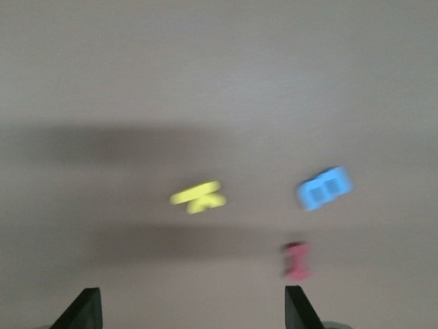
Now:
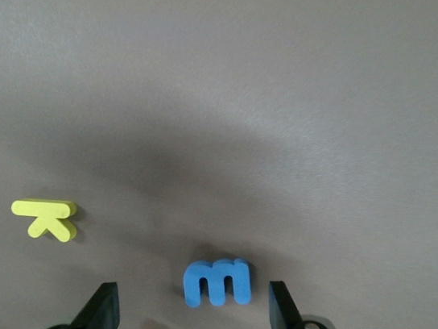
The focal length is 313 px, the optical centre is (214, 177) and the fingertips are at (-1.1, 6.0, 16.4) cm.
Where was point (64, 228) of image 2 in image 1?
[220, 196]
